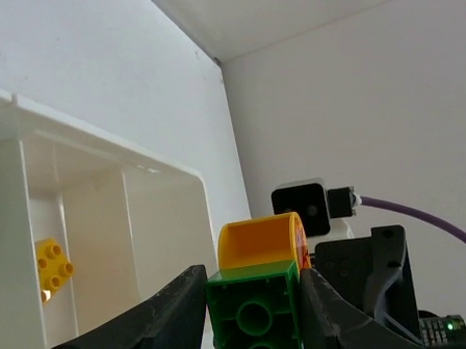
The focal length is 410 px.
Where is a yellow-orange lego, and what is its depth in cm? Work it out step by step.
Location: (54, 267)
Edge pixels: (51, 238), (58, 289)
Span in the image = √((58 - 51)² + (289 - 238)²) = 51 px
Physical span ≈ 3.6 cm
Distance = focal length · physical span / span in the image = 410 · 3.6 / 51 = 28.9 cm
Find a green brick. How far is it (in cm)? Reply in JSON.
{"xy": [253, 299], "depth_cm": 13.7}
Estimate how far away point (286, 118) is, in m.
0.803
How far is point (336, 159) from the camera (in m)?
0.771
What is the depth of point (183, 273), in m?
0.136
